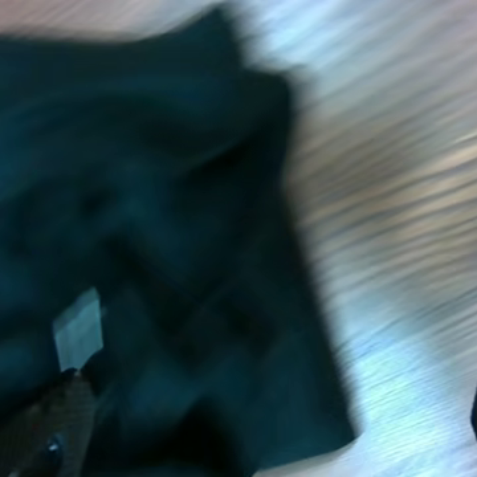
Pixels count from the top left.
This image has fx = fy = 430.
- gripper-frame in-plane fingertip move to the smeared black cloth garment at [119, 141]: Left: 8.4 cm, up: 2.4 cm.
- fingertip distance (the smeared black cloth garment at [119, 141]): 17.2 cm.
